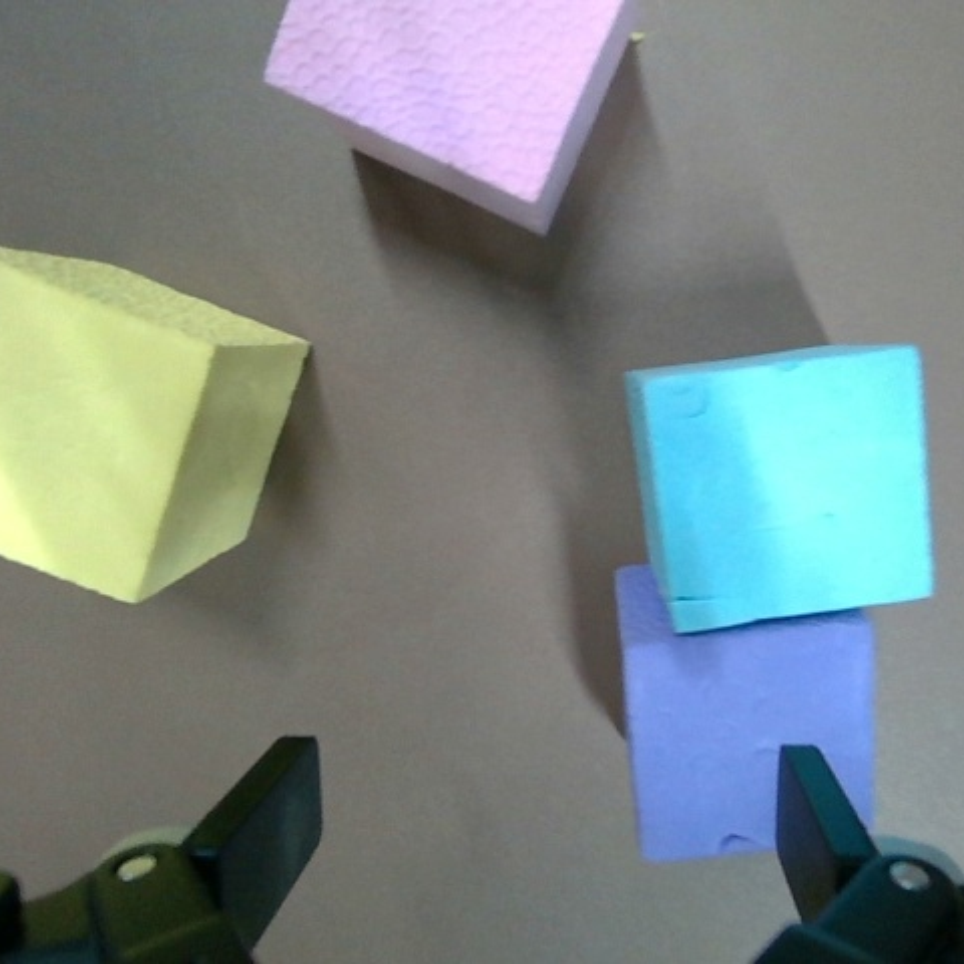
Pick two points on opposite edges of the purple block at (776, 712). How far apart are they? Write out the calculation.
Actual size ~ 6.0 cm
Edges: (625, 712), (874, 712)
Size in pixels = 874 - 625 = 249 px
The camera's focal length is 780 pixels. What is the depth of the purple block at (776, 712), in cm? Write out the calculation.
Distance from the camera = focal length * actual size / size in pixels = 780 * 6.0 / 249 = 18.8 cm
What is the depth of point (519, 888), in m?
0.257
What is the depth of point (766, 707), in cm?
18.5
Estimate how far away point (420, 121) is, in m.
0.155
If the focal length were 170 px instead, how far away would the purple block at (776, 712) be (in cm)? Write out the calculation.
Distance from the camera = focal length * actual size / size in pixels = 170 * 6.0 / 249 = 4.1 cm
